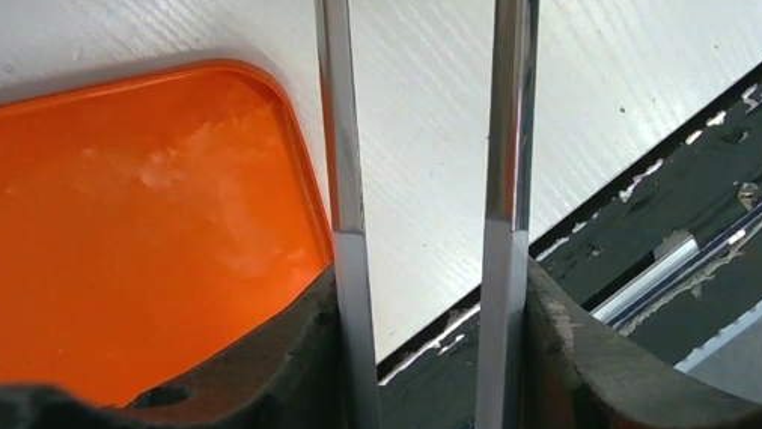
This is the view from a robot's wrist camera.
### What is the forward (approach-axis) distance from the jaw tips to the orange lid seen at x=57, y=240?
Approximately 5.1 centimeters.

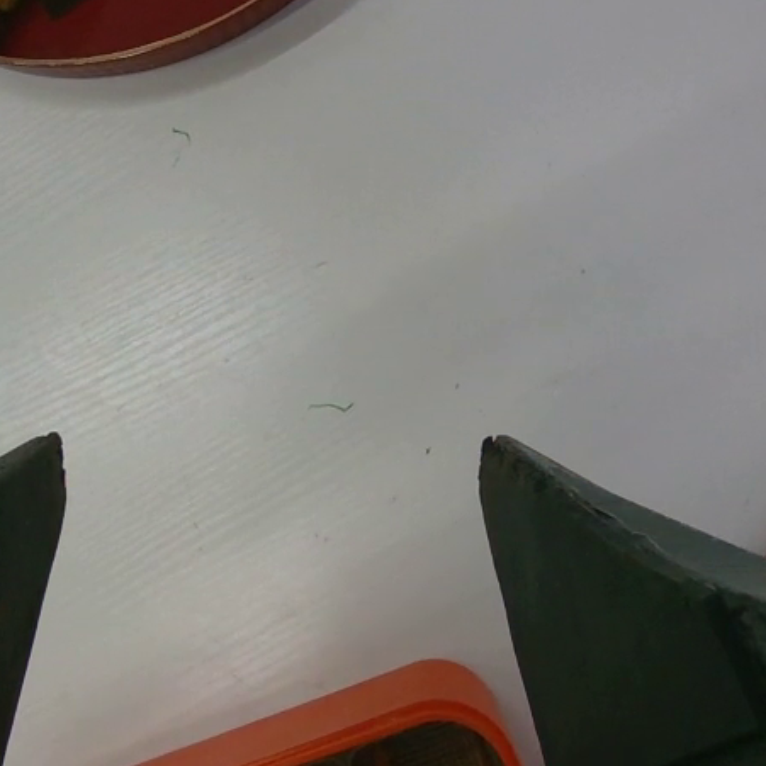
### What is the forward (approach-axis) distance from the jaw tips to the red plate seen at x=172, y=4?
Approximately 24.9 centimeters.

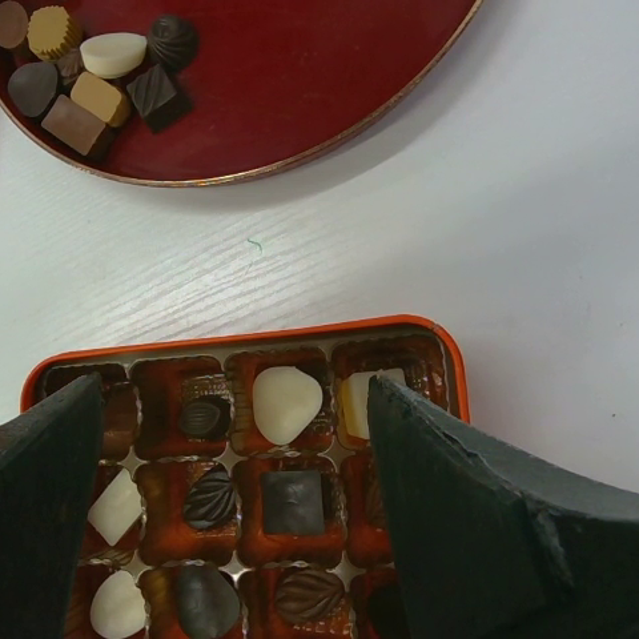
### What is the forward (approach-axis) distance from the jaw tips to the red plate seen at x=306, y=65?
Approximately 20.5 centimeters.

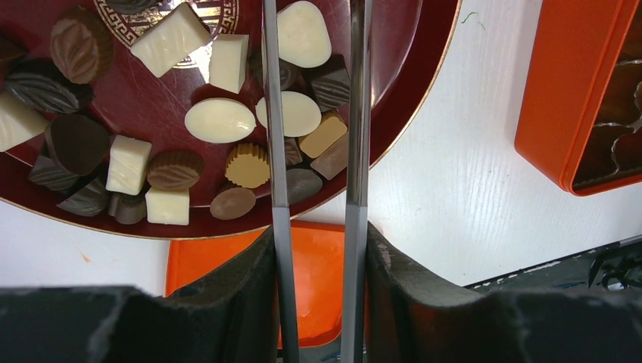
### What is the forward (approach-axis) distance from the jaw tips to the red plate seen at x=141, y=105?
Approximately 8.0 centimeters.

